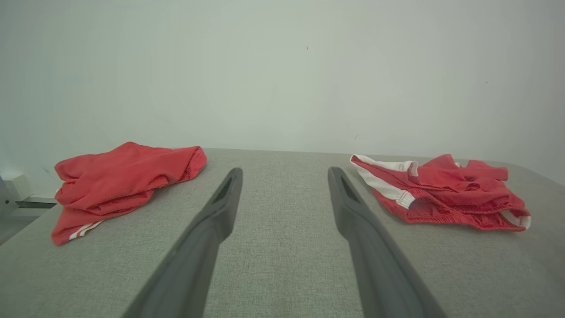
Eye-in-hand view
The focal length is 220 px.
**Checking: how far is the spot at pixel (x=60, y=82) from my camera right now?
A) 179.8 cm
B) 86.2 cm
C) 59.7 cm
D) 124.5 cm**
C) 59.7 cm

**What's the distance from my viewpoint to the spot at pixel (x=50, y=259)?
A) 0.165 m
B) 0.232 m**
B) 0.232 m

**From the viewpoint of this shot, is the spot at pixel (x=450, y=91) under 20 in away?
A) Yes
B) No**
B) No

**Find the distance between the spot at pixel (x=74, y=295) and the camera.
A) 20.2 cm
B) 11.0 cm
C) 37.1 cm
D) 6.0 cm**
A) 20.2 cm

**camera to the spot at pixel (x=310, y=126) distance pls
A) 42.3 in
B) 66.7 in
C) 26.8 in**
C) 26.8 in

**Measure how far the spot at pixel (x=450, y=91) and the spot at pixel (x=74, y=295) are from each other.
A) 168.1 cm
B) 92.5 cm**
B) 92.5 cm

